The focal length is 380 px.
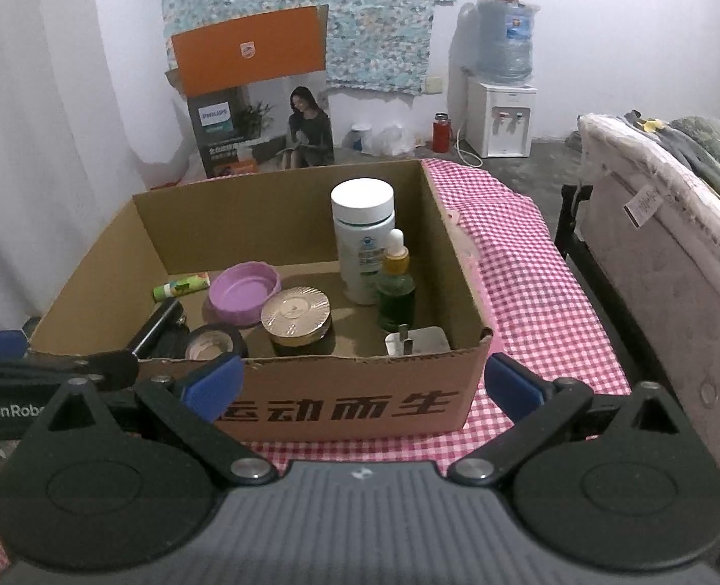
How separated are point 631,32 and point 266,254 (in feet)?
7.50

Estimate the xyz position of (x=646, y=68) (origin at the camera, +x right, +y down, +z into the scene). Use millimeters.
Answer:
(1670, -1263, 1446)

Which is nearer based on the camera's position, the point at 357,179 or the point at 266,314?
the point at 266,314

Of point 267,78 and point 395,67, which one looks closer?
point 267,78

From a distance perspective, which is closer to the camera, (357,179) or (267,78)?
(357,179)

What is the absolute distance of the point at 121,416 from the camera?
0.08m

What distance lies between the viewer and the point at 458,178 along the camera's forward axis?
0.53 metres

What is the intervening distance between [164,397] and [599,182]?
0.79 metres

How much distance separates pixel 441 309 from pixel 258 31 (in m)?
1.02

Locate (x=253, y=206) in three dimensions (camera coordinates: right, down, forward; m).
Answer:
(-0.108, -0.087, 0.371)

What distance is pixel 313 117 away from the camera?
111.5cm

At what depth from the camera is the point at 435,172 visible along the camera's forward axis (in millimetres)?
547

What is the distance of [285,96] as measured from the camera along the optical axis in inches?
41.45

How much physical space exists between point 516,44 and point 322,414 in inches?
67.46

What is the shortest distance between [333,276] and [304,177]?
0.11 metres

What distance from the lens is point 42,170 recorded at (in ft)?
3.10

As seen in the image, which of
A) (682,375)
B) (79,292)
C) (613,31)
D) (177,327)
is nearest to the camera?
(79,292)

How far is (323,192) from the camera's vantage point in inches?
14.36

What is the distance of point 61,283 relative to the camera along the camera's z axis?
1.09 m

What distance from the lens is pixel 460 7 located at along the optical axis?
1.37 metres

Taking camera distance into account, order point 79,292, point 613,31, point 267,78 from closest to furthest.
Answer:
point 79,292
point 267,78
point 613,31

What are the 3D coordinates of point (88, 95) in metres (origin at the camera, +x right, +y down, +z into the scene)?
(-1.032, -0.719, 1.021)

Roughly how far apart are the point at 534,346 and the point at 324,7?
3.532 feet
